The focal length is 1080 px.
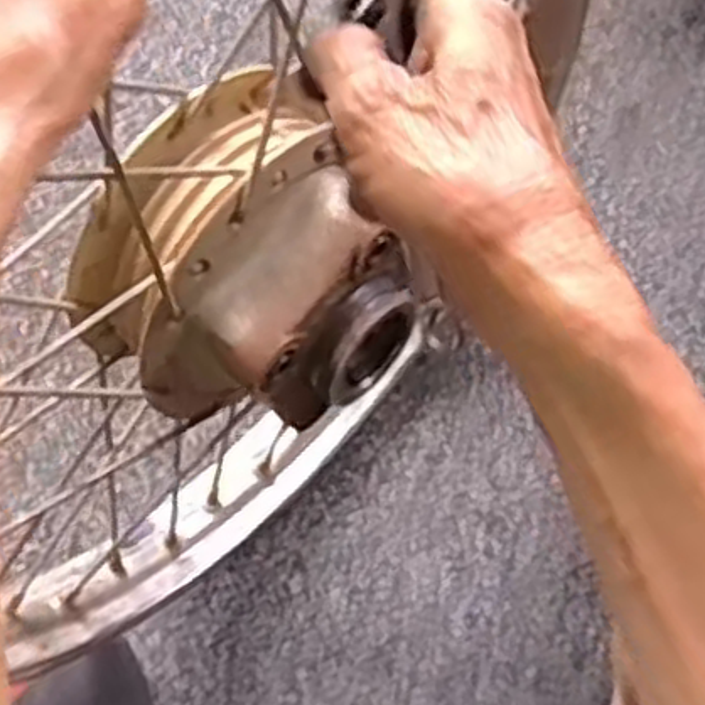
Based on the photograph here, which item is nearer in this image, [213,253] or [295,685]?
[213,253]

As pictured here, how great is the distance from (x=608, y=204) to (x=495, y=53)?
491mm

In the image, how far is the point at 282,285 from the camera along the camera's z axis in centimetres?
44.2

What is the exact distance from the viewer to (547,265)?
0.873ft

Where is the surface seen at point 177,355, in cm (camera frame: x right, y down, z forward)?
(-7.4, 0.1, 46.3)

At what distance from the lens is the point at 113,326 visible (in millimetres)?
485

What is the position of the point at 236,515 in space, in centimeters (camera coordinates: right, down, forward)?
(-6.9, 9.5, 66.2)

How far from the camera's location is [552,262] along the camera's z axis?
267 mm

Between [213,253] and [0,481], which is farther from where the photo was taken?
[0,481]

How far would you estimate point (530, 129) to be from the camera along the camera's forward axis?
0.279 metres

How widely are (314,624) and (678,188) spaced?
38.5cm

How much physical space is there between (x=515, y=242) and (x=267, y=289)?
191 millimetres

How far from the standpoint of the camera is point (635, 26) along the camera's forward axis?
78.6 cm

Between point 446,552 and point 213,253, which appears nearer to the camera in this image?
point 213,253

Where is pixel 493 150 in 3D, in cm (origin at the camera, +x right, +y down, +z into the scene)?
(3.6, -5.1, 27.1)

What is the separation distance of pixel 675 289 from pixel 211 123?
408 mm

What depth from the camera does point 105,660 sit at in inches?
25.01

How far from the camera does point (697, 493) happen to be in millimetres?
273

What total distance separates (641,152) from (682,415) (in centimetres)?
53.4

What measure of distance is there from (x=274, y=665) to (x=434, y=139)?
1.615ft

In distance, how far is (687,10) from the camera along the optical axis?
31.12 inches
